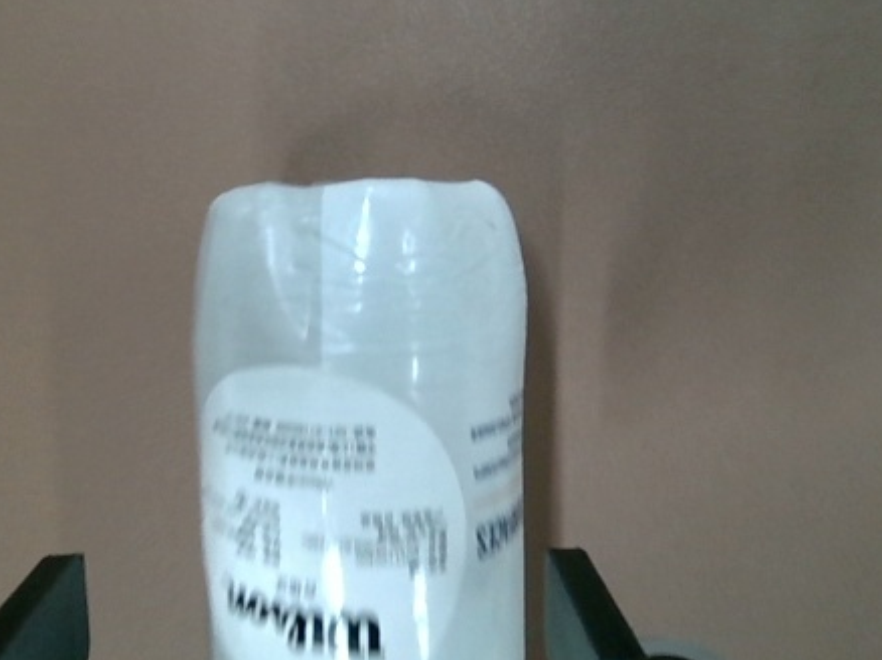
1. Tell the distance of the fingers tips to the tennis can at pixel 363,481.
0.024 m
